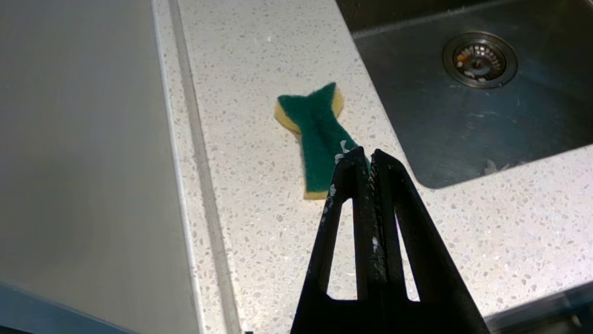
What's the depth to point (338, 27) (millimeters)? 420 millimeters
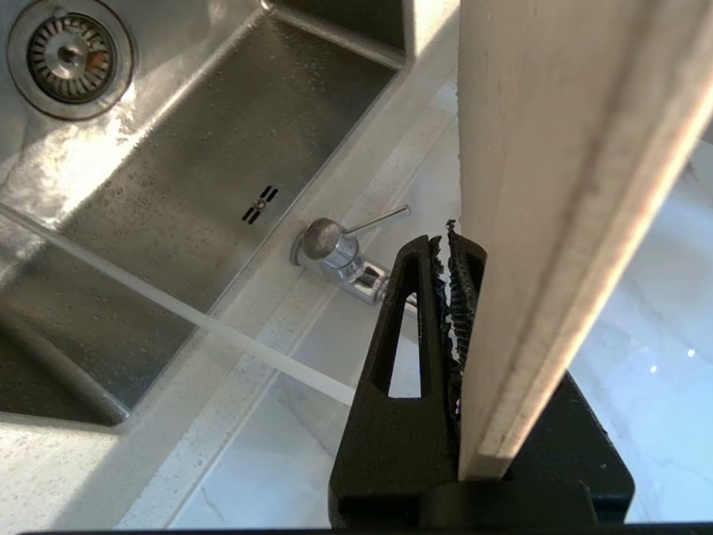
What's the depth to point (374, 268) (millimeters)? 543 millimeters
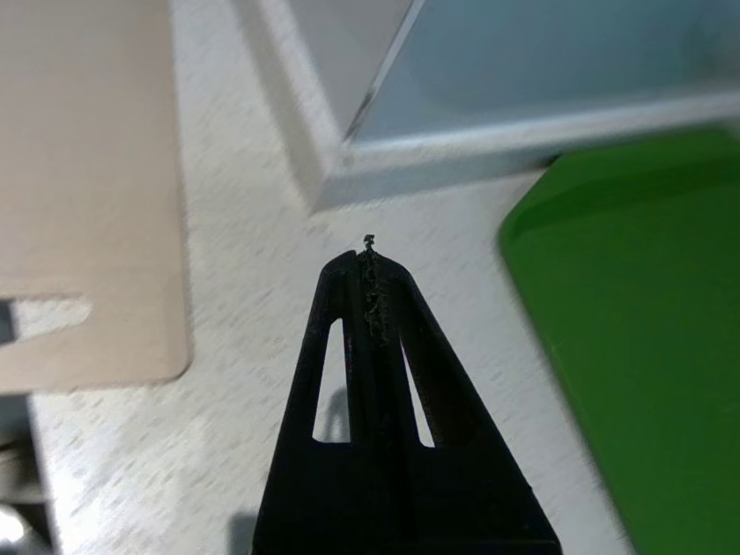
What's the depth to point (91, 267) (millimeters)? 285 millimeters
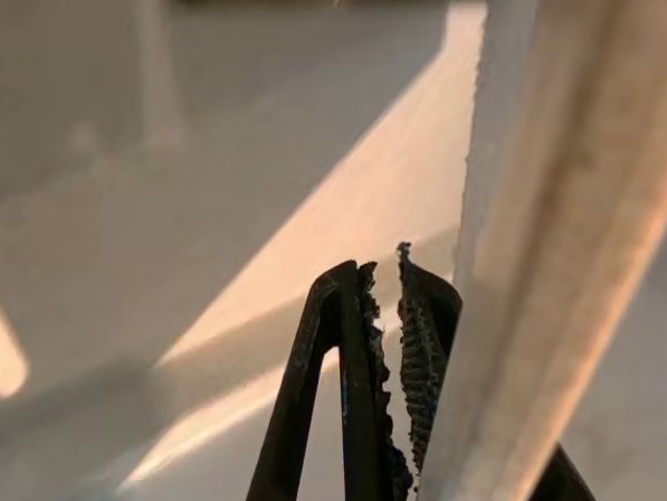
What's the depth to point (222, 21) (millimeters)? 313 millimeters
